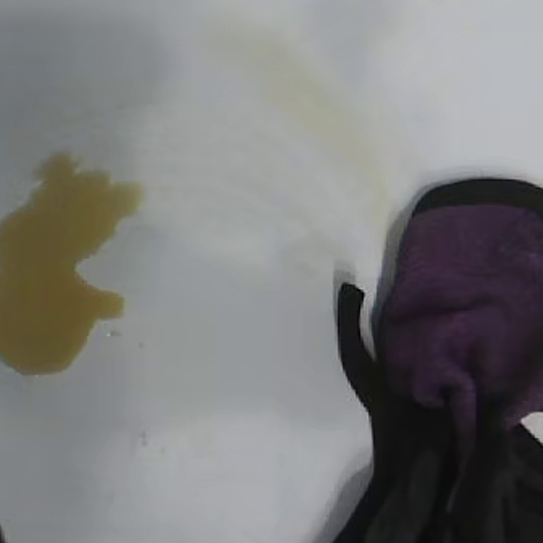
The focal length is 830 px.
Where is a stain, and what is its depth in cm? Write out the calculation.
Location: (36, 319)
Endpoints: (32, 374), (81, 169)
Size in pixels = √((81 − 32)² + (374 − 169)²) = 211 px
Physical size ≈ 7.4 cm
Distance from the camera = focal length × physical size ÷ size in pixels = 830 × 7.4 ÷ 211 = 29.1 cm
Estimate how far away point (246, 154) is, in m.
0.278
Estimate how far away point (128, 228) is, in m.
0.287
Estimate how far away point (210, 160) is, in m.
0.281
